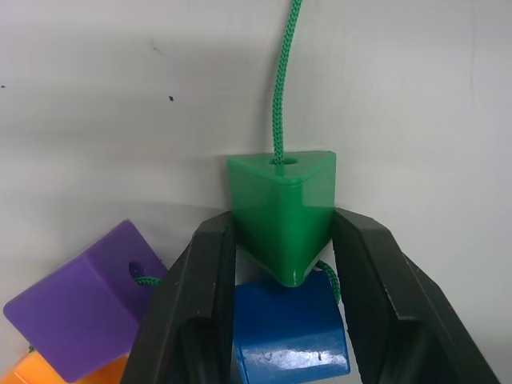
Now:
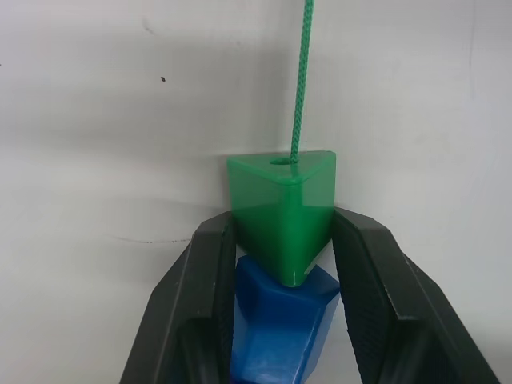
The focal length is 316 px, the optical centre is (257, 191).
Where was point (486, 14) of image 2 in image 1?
[488, 35]
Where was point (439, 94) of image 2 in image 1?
[447, 111]
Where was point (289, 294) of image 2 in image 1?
moved
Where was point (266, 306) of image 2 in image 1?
moved
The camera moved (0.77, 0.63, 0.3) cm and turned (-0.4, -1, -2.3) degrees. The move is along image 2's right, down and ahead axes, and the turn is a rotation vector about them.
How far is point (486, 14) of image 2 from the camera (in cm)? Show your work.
Match in image 1: (488, 35)
Lens distortion: small
Without the rotation = (488, 35) rotated by (0.4, 1, 2.3) degrees = (504, 40)
Disparity in y = 40 - 14 = 26 px
Pixels from centre = 40 - 191 = -151 px
Depth = (focal length · move down - pixels from centre · move ahead) / disparity = (316 · 0.63 - (-151) · 0.3) / 26 = (199.08 - (-45.3)) / 26 = 244.38 / 26 = 9.4 cm
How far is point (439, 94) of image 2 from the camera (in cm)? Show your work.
Match in image 1: (447, 111)
Lens distortion: small
Without the rotation = (447, 111) rotated by (0.4, 1, 2.3) degrees = (458, 116)
Disparity in y = 116 - 94 = 22 px
Pixels from centre = 116 - 191 = -75 px
Depth = (focal length · move down - pixels from centre · move ahead) / disparity = (316 · 0.63 - (-75) · 0.3) / 22 = (199.08 - (-22.5)) / 22 = 221.58 / 22 = 10.1 cm
